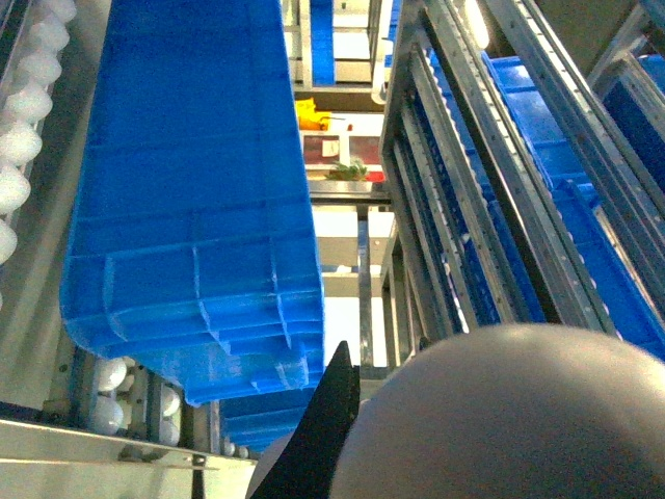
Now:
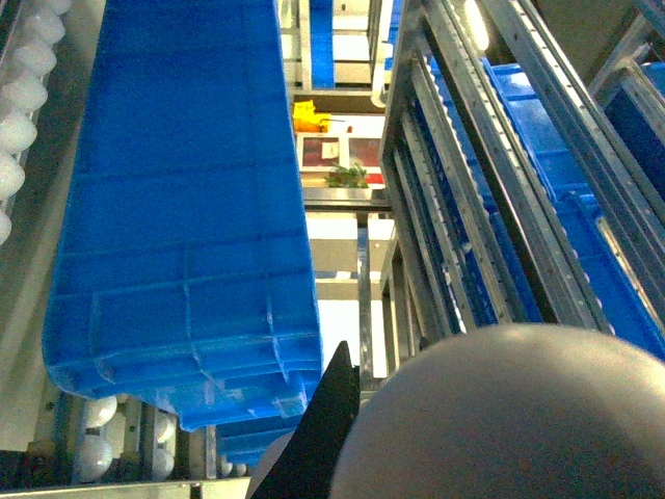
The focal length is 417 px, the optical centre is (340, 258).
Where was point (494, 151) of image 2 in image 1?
[491, 139]
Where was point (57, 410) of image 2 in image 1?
[71, 371]
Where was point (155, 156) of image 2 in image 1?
[164, 129]
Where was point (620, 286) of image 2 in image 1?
[616, 271]
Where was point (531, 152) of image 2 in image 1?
[528, 141]
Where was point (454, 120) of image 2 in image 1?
[453, 111]
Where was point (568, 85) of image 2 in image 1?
[563, 70]
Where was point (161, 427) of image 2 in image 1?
[167, 401]
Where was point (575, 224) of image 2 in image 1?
[571, 210]
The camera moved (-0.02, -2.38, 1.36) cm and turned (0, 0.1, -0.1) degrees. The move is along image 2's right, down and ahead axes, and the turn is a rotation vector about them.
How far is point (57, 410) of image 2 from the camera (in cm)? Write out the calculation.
Same point in image 1: (71, 371)
Lens distortion: small
Without the rotation = (71, 371) rotated by (0, -0.1, 0.1) degrees = (70, 371)
Parallax in y = 371 - 410 = -39 px
Pixels from centre = 371 - 258 = 113 px
Depth = (focal length · move down - pixels from centre · move ahead) / parallax = (417 · (-2.38) - 113 · 1.36) / (-39) = (-992.46 - 153.68) / (-39) = -1146.14 / (-39) = 29.4 cm
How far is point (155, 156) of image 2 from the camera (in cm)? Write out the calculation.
Same point in image 1: (164, 129)
Lens distortion: small
Without the rotation = (164, 129) rotated by (0, -0.1, 0.1) degrees = (163, 129)
Parallax in y = 129 - 156 = -27 px
Pixels from centre = 129 - 258 = -129 px
Depth = (focal length · move down - pixels from centre · move ahead) / parallax = (417 · (-2.38) - (-129) · 1.36) / (-27) = (-992.46 - (-175.44)) / (-27) = -817.02 / (-27) = 30.3 cm
